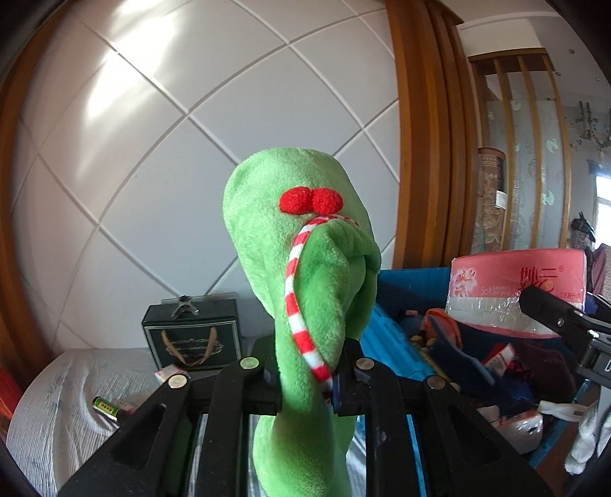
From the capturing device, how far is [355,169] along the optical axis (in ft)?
2.54

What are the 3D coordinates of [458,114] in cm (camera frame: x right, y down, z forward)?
(66.6, -62.5, 71.3)

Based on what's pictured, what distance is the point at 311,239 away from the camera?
8.8 cm

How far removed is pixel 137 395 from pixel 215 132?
0.78 meters

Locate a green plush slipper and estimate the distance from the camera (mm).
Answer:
(302, 245), 88 mm

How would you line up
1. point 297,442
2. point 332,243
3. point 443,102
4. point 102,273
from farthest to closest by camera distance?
1. point 443,102
2. point 102,273
3. point 332,243
4. point 297,442

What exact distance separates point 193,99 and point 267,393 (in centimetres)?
74.4

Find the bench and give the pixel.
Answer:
(57, 386)

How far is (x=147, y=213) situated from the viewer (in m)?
0.56

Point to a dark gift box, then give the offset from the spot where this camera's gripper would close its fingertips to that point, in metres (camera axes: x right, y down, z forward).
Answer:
(193, 333), offset (-0.294, 0.163, 0.419)

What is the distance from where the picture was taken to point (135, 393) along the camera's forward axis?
441mm

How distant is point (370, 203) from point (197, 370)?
2.676 ft

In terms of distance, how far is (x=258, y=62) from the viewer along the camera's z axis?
0.54 metres

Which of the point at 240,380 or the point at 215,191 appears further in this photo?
the point at 215,191

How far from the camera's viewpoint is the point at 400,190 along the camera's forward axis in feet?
2.60

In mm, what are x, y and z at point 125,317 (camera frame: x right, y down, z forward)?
(-592, 195, 591)

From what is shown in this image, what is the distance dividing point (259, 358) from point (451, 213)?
3.339 ft

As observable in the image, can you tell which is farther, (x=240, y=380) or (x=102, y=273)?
(x=102, y=273)

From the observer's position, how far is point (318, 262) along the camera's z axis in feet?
0.28

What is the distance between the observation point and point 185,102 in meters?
0.51

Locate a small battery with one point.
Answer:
(107,407)
